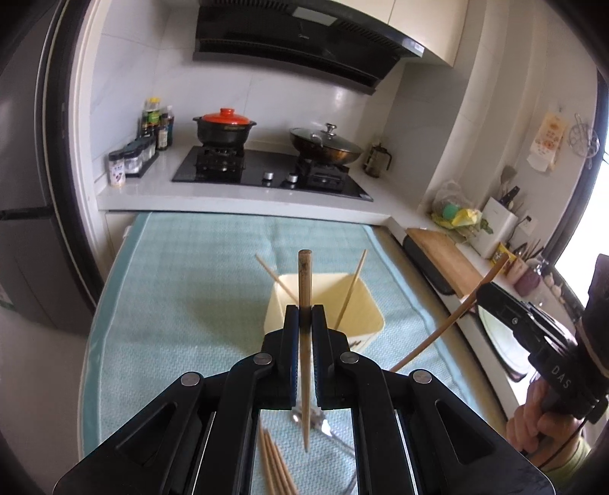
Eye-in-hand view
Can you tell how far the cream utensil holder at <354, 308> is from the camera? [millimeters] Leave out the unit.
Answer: 398
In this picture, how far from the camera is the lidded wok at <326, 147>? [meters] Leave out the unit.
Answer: 0.801
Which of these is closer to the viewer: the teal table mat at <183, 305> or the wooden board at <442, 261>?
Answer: teal table mat
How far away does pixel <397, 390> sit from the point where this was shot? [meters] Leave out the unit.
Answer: 0.067
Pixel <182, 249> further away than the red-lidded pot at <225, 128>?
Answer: No
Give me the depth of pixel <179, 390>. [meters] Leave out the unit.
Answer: 0.060
